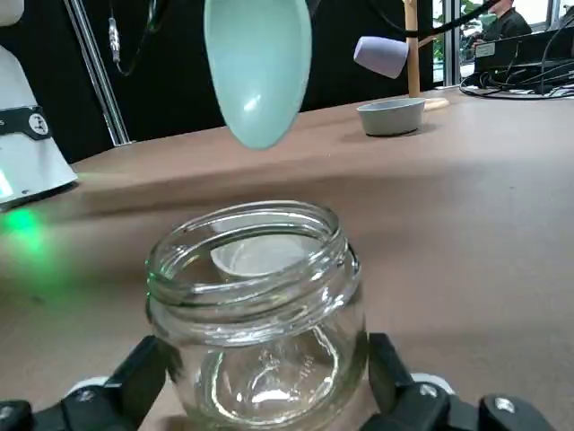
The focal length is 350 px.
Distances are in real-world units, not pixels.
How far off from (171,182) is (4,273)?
0.27m

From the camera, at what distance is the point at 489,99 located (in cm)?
81.7

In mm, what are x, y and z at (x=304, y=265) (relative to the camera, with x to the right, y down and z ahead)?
(6, 17, 122)

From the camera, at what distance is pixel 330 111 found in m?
1.11

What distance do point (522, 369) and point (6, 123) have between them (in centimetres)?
72.5

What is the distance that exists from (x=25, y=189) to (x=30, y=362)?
1.656 feet

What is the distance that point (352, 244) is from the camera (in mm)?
260

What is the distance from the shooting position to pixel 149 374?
0.12 meters

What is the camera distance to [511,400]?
8.9cm

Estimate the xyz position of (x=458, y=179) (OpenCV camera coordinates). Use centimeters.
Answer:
(17.3, -3.8, 35.1)

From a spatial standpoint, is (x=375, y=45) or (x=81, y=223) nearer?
(x=81, y=223)

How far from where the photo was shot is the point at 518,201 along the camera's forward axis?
11.04 inches

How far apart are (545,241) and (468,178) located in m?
0.14

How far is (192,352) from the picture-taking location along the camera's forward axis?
12.0 cm

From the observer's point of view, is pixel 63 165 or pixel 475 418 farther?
pixel 63 165

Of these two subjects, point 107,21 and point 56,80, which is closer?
point 56,80

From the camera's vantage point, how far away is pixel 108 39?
1.13m

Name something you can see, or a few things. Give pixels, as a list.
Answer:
- transparent spice bottle (258,316)
